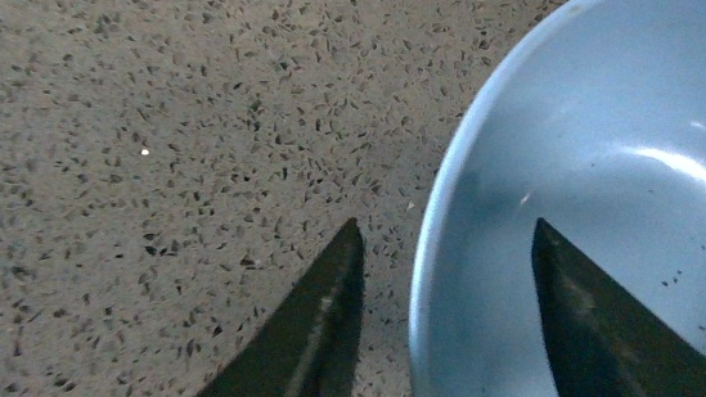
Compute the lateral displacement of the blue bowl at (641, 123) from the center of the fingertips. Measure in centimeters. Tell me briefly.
Measured left/right from the fingertips, the blue bowl at (641, 123) sits 5.2 cm to the right.
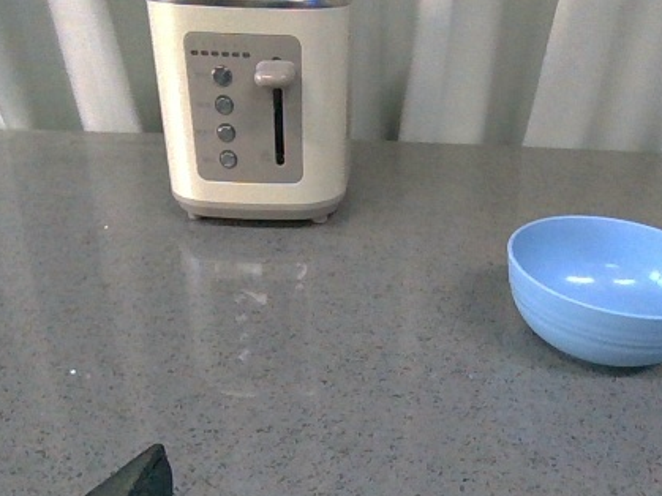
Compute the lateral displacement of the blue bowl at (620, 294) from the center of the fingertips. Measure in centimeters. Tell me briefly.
Measured left/right from the fingertips, the blue bowl at (620, 294) sits 16.4 cm to the right.
